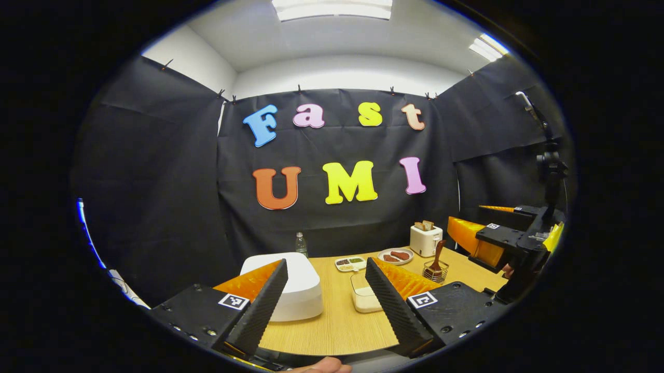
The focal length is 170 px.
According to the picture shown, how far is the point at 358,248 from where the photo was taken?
3.233ft

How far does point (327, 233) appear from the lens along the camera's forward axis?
3.198 ft

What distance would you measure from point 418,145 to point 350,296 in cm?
107.8

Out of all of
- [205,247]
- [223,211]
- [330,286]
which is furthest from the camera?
[223,211]

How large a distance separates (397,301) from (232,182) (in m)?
1.10

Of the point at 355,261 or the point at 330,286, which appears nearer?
the point at 330,286

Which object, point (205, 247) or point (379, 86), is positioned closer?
point (205, 247)

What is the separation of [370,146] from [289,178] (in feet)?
1.85

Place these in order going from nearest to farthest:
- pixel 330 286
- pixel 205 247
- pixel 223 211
pixel 330 286
pixel 205 247
pixel 223 211

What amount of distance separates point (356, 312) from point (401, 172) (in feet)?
3.02

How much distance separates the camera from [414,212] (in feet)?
3.31

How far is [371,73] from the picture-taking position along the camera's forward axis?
1.12m

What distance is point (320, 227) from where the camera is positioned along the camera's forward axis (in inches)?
38.35

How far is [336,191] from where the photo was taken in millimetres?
994

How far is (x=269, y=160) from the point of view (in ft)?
3.19

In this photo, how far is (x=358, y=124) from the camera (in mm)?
1016

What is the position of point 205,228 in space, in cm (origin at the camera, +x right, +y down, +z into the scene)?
(-73.3, 26.0, 74.0)

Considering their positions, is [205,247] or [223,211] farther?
[223,211]

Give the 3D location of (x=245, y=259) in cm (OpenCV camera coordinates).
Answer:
(-58.0, 54.2, 92.4)

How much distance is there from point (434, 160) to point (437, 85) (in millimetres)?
973

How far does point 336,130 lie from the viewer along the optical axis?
100.7 cm

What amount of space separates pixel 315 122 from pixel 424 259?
3.653ft

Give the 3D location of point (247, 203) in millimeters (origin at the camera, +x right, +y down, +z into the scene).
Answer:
(-520, 105, 939)
